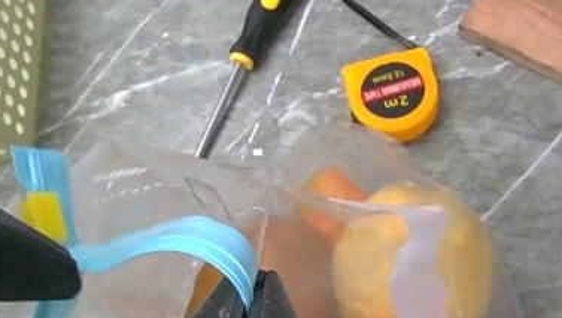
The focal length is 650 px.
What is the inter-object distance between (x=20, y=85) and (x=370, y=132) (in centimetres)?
25.3

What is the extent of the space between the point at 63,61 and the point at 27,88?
0.042 metres

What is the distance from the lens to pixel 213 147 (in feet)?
1.472

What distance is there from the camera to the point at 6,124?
0.449 meters

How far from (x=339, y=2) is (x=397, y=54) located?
7.5 centimetres

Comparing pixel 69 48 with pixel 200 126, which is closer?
pixel 200 126

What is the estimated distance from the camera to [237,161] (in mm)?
440

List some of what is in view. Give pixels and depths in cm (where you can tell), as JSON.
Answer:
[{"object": "tape measure", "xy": [391, 91], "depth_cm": 41.0}, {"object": "teal-blue zipper", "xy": [155, 245]}, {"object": "yellow-orange fruit", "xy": [367, 273]}]

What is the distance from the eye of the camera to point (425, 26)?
1.461 feet

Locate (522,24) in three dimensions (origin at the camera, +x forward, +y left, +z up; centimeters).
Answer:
(41.6, -15.3, 8.5)

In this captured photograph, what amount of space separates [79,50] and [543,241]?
0.363 m

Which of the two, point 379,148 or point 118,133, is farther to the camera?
point 118,133

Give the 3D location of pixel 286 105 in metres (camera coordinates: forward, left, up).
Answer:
(0.447, -0.004, 0.036)

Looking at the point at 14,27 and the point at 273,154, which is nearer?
the point at 273,154

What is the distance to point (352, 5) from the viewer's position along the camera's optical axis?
0.463 meters

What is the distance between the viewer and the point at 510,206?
0.386 m

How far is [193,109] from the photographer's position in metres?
0.464

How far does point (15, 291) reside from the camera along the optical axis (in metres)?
0.157
